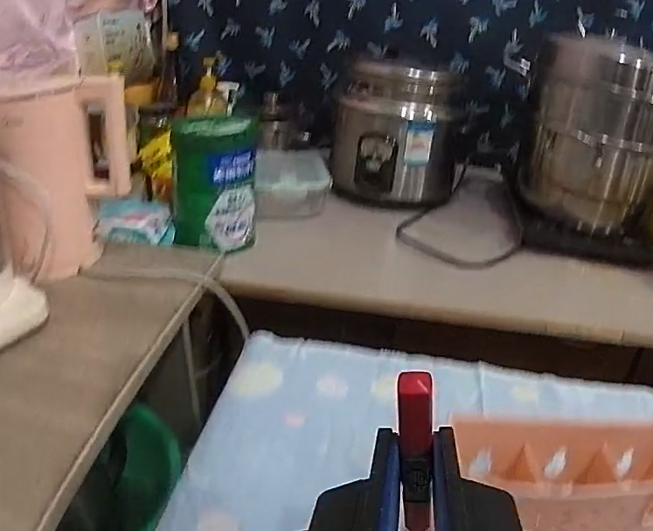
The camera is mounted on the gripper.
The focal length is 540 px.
Is point [85, 1] more remote from the camera than point [203, 39]?
Answer:
no
How much farther off is point [487, 129] than point [502, 262] (cm)?
Answer:
by 35.8 cm
distance from camera to point [571, 459] (cm)?
Answer:
Maybe 34.3 cm.
Check if point [289, 196] is closer to camera than point [135, 44].
Answer:
yes
Distance from point [289, 196] to point [135, 44] (cm)?
Answer:
About 58.1 cm, straight-line.
